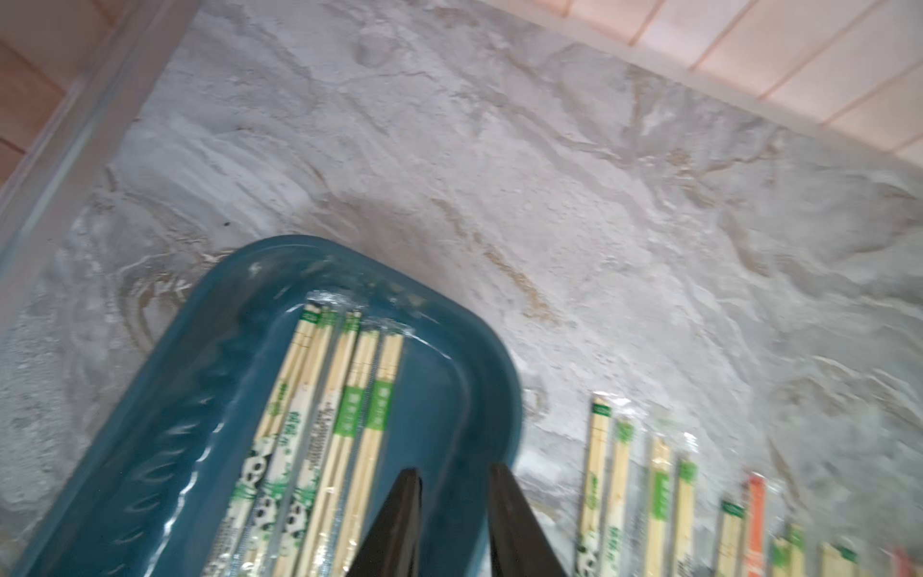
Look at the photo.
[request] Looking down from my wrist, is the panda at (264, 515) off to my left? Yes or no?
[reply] yes
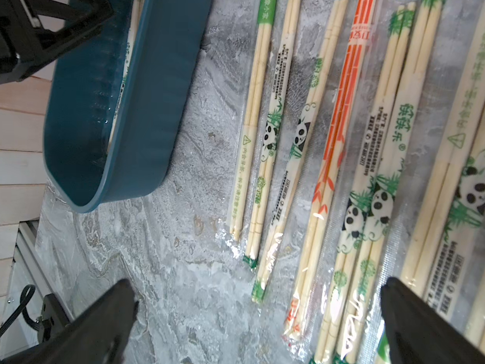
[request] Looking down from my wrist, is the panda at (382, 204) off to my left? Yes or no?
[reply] no
